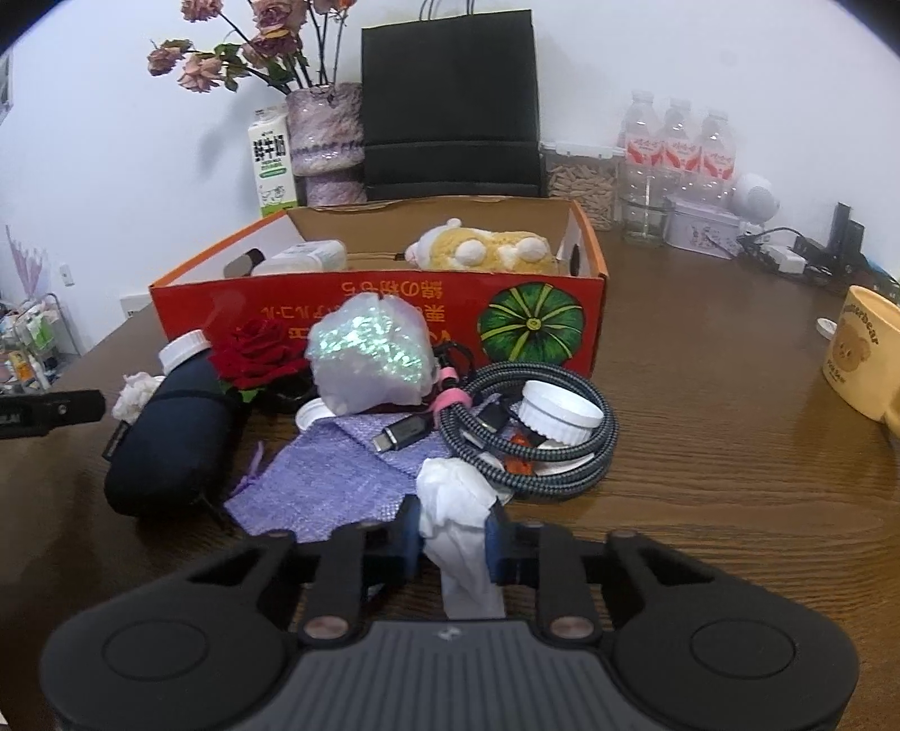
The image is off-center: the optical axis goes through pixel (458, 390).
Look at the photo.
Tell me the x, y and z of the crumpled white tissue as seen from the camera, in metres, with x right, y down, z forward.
(0.001, 0.026, 0.122)
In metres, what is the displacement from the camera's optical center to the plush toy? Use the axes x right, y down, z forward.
(0.024, -0.119, 0.303)
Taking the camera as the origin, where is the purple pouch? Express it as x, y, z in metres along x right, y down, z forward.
(-0.057, 0.034, 0.190)
